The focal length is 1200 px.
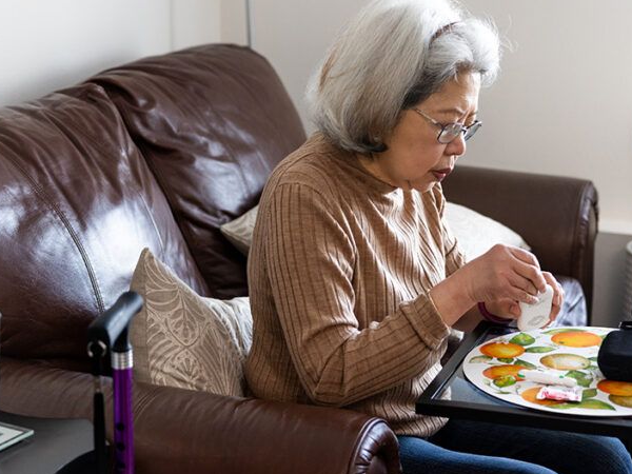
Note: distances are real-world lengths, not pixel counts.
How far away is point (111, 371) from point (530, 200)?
68.2 inches

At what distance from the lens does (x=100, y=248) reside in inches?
76.8

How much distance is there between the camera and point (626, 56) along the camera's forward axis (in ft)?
10.3

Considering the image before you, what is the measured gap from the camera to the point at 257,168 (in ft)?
8.30

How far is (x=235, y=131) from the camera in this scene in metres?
2.54

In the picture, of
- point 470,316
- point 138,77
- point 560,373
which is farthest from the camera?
point 138,77

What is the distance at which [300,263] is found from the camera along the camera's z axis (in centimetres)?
170

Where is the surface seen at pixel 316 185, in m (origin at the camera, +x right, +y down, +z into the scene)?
(0.00, -0.07, 1.75)

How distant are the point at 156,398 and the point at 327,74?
58 cm

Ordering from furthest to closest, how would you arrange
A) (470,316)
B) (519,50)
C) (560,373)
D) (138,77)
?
(519,50), (138,77), (470,316), (560,373)

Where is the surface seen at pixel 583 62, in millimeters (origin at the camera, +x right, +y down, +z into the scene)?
(706, -461, 3179)

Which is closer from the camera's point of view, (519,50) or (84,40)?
(84,40)

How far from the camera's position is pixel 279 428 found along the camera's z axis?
4.94 feet

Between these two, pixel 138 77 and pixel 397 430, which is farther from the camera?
pixel 138 77

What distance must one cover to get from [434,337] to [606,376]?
0.78ft

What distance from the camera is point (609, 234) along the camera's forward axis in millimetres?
3165

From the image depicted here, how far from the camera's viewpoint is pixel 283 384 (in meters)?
1.80

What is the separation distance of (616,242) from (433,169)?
148cm

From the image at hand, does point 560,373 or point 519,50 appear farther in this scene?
point 519,50

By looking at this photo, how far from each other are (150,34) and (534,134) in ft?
3.50

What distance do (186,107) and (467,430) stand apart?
92cm

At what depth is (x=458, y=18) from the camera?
6.03 feet

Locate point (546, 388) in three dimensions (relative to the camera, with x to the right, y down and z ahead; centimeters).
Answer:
(31, 20, 161)
